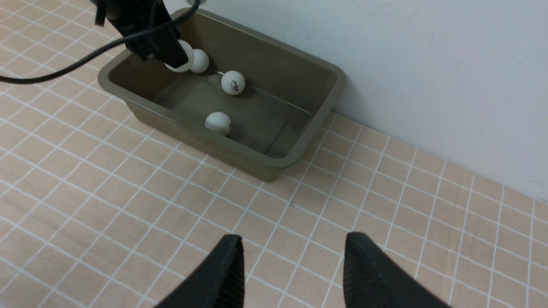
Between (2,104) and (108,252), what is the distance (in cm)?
31.5

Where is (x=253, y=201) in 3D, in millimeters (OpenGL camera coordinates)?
(-41, -57, -545)

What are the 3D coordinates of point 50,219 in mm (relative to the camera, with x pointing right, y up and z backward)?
(-293, -74, -493)

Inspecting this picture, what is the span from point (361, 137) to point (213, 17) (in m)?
0.31

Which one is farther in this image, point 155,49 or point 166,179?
point 166,179

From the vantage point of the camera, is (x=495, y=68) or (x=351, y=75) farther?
(x=351, y=75)

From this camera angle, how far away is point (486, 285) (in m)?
0.51

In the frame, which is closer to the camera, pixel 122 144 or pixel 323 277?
pixel 323 277

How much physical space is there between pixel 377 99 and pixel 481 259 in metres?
0.28

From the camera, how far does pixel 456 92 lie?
0.55 meters

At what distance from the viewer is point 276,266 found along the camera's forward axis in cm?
49.2

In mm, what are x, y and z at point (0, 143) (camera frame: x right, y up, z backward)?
(-399, 24, -551)

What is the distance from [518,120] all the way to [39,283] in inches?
25.07

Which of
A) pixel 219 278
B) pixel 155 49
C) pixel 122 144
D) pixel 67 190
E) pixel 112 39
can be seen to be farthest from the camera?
pixel 112 39

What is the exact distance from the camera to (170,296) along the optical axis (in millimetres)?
82

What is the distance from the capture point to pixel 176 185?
1.788ft

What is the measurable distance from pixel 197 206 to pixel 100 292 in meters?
0.15

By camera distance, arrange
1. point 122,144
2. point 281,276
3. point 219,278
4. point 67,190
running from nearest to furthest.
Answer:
point 219,278 → point 281,276 → point 67,190 → point 122,144

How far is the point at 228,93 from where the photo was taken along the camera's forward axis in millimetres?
666

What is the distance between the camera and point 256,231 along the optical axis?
518 millimetres

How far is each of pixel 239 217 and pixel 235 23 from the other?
0.32 m

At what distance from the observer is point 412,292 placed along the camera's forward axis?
0.08 m

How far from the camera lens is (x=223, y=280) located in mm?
87
